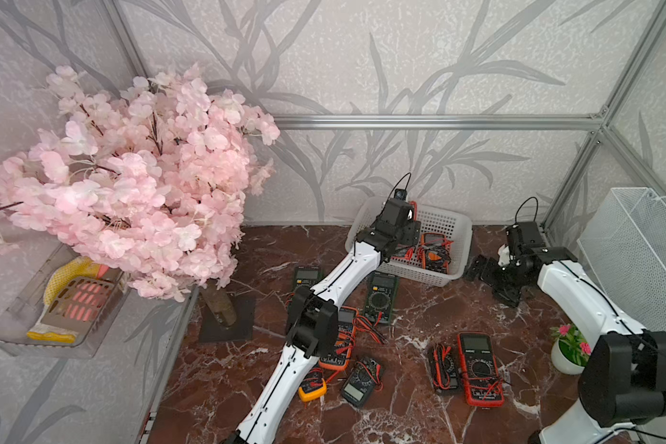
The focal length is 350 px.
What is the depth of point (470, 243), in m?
1.046
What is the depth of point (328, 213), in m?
1.245
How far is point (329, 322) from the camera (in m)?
0.656
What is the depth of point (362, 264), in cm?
74.9
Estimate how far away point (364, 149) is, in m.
1.051
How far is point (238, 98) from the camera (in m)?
0.606
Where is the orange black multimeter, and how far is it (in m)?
(434, 253), 1.078 m
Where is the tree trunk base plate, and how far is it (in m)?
(241, 329), 0.965 m
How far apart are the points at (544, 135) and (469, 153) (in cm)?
21.3
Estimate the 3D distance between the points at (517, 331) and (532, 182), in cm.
50.1
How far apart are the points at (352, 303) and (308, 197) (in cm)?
40.1
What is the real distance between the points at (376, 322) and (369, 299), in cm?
8.2
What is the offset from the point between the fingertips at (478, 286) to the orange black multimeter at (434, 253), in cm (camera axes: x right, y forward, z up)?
-7.9, 17.2, 8.6
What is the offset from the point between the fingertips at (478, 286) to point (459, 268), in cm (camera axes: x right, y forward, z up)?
-2.6, 8.2, 4.4
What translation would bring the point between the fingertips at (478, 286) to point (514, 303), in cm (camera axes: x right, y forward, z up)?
6.2, -7.5, -3.2
